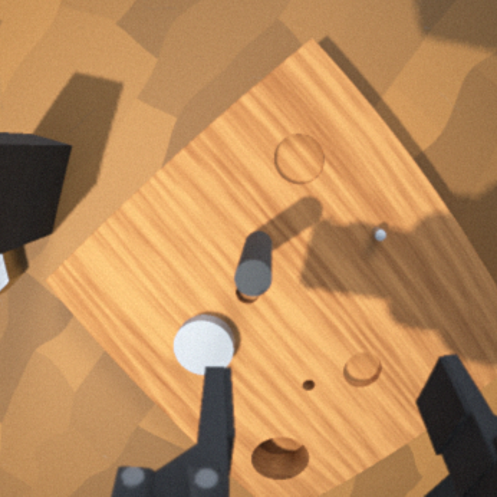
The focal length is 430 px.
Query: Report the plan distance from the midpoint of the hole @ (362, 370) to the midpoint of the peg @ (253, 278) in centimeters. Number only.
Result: 8.2
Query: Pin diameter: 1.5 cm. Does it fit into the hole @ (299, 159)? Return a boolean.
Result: true
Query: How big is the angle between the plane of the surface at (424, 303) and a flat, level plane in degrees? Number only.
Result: 0
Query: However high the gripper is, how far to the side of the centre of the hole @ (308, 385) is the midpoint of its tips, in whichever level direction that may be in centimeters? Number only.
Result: 4.6
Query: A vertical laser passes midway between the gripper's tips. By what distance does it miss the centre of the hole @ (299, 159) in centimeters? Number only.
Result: 6.4
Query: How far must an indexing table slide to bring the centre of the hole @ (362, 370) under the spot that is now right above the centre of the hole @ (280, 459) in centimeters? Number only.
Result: 6.9
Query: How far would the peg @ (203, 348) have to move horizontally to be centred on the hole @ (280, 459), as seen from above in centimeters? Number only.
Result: 8.2
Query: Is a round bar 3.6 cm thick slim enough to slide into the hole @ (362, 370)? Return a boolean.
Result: false
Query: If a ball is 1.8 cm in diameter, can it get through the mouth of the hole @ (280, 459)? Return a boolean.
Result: true
